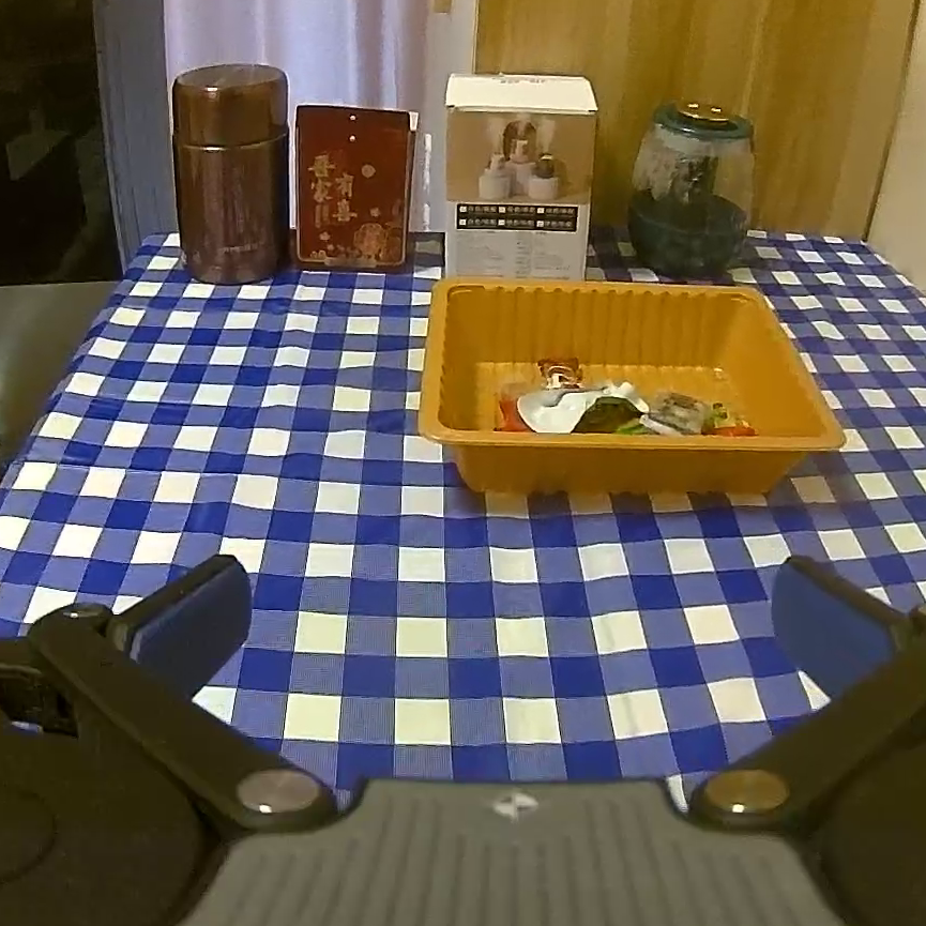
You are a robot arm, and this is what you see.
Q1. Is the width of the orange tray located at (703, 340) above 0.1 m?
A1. yes

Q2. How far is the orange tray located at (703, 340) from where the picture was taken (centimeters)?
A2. 66.2 cm

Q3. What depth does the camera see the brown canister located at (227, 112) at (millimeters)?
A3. 663 mm

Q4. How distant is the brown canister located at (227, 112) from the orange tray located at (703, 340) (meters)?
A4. 0.466 m

